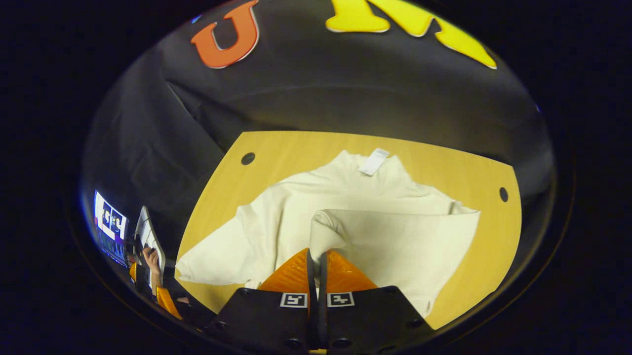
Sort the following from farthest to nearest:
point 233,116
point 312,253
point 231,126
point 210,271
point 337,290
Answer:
1. point 231,126
2. point 233,116
3. point 210,271
4. point 312,253
5. point 337,290

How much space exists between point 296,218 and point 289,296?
28.1cm

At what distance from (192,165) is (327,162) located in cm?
76.0

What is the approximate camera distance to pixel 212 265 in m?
0.30

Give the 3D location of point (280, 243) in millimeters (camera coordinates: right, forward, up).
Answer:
(-75, 302, -147)

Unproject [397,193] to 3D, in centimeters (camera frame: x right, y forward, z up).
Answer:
(18.2, 32.5, -3.0)

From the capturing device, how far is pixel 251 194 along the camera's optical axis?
16.64 inches

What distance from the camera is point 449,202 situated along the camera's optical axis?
27.0cm

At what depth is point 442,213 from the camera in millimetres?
265

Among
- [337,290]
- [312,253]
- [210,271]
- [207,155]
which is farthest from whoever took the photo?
[207,155]

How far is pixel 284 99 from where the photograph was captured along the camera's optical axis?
405 millimetres

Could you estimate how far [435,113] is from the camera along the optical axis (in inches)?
10.74

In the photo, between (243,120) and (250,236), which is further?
(243,120)

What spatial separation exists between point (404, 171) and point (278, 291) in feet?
1.24

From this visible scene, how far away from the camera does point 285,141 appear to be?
51.7cm

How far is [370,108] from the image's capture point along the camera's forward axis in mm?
353

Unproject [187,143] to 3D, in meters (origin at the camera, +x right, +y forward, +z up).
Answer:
(-0.659, 0.586, 0.221)

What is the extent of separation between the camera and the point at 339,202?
0.34 m

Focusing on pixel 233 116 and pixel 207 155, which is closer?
pixel 233 116

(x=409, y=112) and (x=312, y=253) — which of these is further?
(x=409, y=112)

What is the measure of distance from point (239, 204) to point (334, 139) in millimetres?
361

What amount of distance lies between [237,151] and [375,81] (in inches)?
21.33

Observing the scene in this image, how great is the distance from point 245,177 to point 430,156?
1.872 feet
